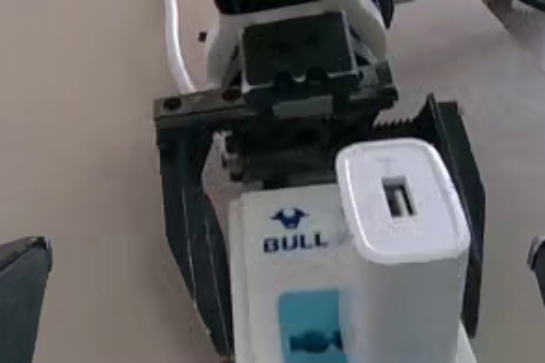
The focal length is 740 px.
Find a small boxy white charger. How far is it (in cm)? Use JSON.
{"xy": [408, 224], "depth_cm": 14.7}
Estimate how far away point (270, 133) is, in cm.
24.3
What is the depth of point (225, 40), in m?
0.235
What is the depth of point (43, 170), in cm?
30.9
